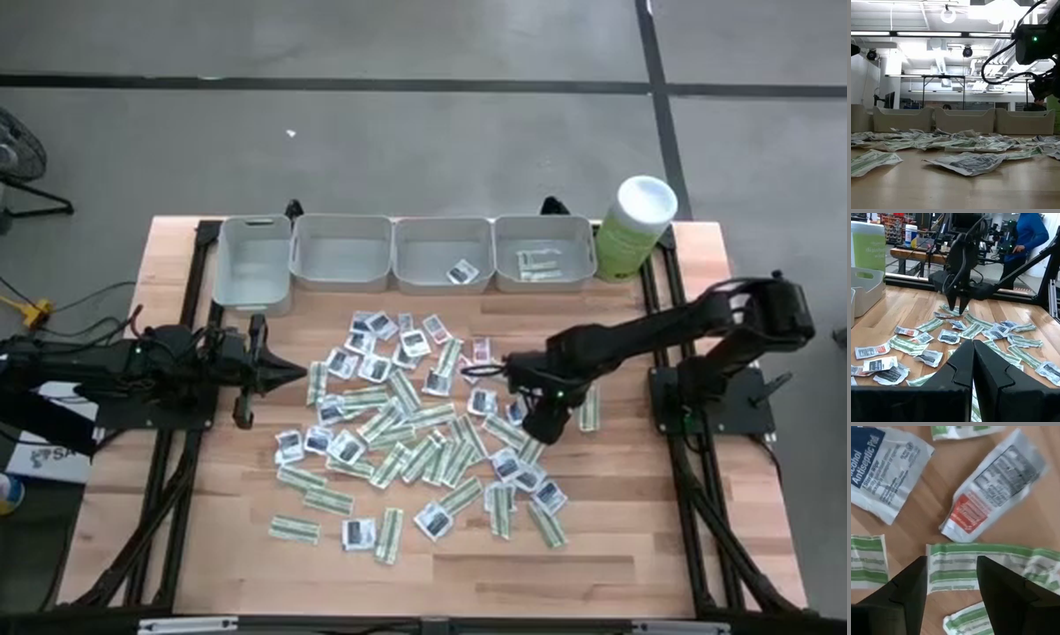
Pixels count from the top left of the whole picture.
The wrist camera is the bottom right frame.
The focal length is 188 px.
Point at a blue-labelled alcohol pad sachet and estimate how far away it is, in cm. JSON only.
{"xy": [869, 466], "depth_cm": 9.4}
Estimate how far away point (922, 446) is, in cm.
9.2
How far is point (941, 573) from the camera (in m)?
0.123
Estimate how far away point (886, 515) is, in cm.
10.5
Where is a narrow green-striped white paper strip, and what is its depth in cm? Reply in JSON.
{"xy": [1009, 560], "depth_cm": 11.9}
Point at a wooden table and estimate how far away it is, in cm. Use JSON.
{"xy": [916, 513], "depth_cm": 10.7}
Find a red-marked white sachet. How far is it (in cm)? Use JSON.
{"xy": [994, 484], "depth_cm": 9.9}
